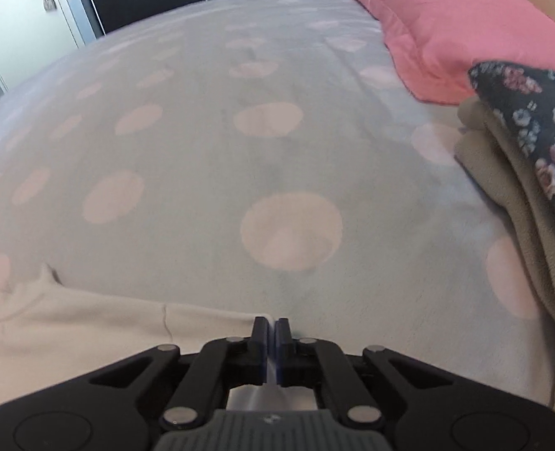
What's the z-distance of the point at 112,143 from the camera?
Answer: In this image, the depth of the point at 112,143 is roughly 34 centimeters.
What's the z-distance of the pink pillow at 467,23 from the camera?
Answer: In this image, the depth of the pink pillow at 467,23 is roughly 32 centimeters.
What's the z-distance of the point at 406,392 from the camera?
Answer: In this image, the depth of the point at 406,392 is roughly 6 centimeters.
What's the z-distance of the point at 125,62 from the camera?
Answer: In this image, the depth of the point at 125,62 is roughly 57 centimeters.
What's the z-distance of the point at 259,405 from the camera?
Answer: In this image, the depth of the point at 259,405 is roughly 14 centimeters.
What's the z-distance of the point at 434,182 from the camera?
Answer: In this image, the depth of the point at 434,182 is roughly 24 centimeters.
